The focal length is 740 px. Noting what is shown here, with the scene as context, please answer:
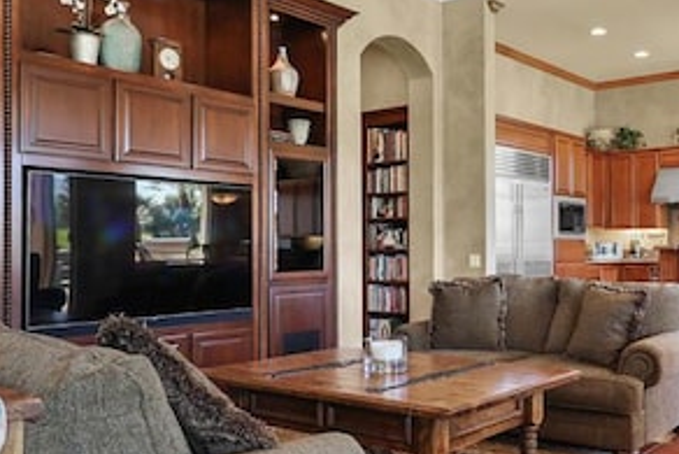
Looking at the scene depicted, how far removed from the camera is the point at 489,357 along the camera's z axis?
156 inches

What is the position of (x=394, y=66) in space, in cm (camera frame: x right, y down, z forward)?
(50, -139, 646)

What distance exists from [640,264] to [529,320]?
4.45 m

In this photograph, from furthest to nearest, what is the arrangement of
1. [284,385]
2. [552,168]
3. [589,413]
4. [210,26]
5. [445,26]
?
[552,168]
[445,26]
[210,26]
[589,413]
[284,385]

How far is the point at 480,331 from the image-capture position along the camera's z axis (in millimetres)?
4386

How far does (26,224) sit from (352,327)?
2390mm

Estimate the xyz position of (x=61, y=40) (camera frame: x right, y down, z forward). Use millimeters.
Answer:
(-1406, -965, 4165)

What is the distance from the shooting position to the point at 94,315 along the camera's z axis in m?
3.86

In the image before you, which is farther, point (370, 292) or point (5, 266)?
point (370, 292)

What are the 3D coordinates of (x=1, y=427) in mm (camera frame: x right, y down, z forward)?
(-561, 340, 1370)

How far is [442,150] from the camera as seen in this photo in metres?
5.93

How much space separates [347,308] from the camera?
5.32m

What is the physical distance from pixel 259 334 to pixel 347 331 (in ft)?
2.93

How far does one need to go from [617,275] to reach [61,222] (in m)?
6.60

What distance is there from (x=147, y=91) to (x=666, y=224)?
6721 mm

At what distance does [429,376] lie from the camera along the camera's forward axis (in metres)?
3.22

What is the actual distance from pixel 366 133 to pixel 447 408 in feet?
14.0

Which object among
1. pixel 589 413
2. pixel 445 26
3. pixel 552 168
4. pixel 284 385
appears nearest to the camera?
pixel 284 385

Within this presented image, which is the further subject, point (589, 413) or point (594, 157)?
point (594, 157)

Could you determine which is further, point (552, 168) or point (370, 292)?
point (552, 168)

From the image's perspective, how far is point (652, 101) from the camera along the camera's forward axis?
8612 millimetres

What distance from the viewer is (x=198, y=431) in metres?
1.90

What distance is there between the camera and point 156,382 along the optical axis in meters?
1.74
